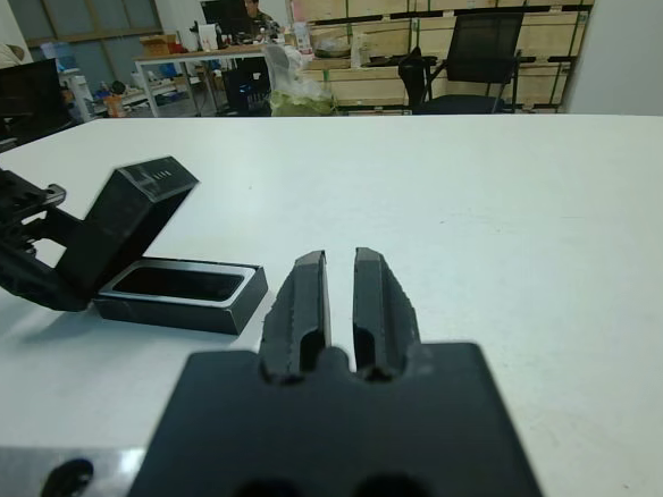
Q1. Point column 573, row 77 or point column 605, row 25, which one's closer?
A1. point column 605, row 25

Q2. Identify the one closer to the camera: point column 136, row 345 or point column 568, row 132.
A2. point column 136, row 345

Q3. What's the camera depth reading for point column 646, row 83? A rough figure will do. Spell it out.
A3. one hundred sixty-seven centimetres

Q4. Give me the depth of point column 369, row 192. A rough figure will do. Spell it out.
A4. thirty-nine centimetres

